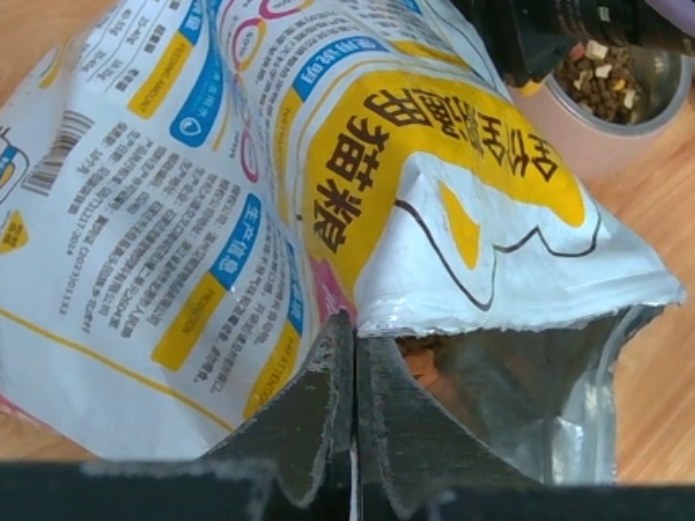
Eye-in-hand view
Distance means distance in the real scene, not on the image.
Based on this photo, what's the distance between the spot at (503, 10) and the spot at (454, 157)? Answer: 18.7 centimetres.
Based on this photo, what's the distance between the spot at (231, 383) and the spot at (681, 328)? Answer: 40.7 centimetres.
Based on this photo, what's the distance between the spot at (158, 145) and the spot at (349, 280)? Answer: 11.1 centimetres.
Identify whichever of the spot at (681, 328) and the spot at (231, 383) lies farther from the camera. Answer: The spot at (681, 328).
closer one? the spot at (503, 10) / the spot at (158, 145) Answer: The spot at (158, 145).
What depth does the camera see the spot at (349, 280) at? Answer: 15.6 centimetres.
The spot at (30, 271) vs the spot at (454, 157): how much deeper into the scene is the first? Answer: 6.9 centimetres.
